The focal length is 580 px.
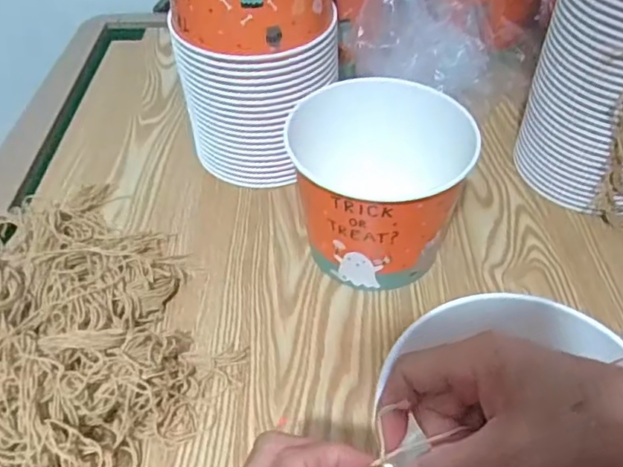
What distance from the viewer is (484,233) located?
58.7 cm

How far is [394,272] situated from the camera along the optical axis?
1.703 ft

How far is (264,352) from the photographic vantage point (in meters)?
0.496

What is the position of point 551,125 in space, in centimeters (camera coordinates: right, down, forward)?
(25.1, -11.4, 58.9)

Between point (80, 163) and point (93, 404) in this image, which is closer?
point (93, 404)

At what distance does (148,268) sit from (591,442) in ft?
1.293

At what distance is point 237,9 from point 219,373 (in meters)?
0.308

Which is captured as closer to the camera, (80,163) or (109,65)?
(80,163)

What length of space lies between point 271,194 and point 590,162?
33.2cm

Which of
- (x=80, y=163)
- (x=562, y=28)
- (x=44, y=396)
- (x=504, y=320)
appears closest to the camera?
(x=504, y=320)

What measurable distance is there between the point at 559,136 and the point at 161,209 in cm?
42.5

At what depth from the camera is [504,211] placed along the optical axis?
0.609 meters

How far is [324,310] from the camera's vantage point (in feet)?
1.721

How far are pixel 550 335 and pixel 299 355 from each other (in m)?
0.219

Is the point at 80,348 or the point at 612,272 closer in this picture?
the point at 80,348

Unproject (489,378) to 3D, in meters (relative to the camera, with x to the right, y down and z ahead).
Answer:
(0.079, 0.064, 0.250)

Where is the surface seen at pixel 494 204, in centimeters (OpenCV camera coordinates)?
(20.0, -3.2, 61.7)

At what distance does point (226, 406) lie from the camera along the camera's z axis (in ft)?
1.522

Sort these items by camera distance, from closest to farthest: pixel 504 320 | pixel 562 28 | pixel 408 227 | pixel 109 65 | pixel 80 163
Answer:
pixel 504 320, pixel 408 227, pixel 562 28, pixel 80 163, pixel 109 65

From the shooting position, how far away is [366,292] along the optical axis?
0.539 m

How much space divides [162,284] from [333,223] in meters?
0.165

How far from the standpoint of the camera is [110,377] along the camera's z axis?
1.418 ft

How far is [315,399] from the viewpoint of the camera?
0.465 metres
